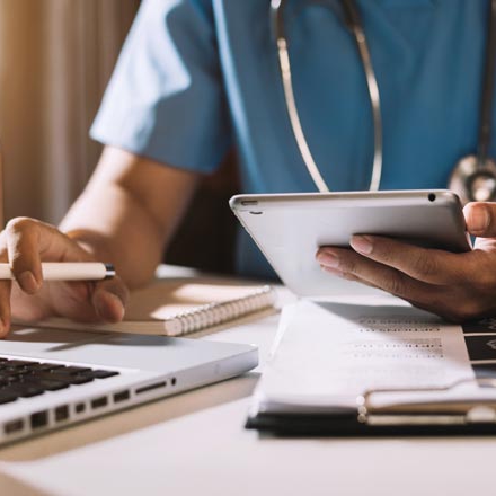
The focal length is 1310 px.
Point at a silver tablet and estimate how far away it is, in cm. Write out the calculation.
Position in the image: (343, 221)
Edge pixels: (253, 237), (462, 217)
Apparent size = √((462 − 253)² + (237 − 217)²) = 210 px
Physical size ≈ 12.8 cm
Distance from the camera = focal length × physical size / apparent size = 1310 × 12.8 / 210 = 79.8 cm
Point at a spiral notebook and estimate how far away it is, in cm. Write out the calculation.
Position in the image: (182, 307)
Edge pixels: (40, 325), (274, 293)
Apparent size = √((274 − 40)² + (325 − 293)²) = 236 px
Physical size ≈ 17.6 cm
Distance from the camera = focal length × physical size / apparent size = 1310 × 17.6 / 236 = 97.7 cm
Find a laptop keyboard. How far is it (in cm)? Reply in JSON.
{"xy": [12, 379], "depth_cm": 70.5}
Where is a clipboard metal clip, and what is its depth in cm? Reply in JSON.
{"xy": [481, 405], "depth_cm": 65.5}
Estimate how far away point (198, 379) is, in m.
0.75
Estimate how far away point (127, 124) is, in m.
1.23
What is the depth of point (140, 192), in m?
1.22
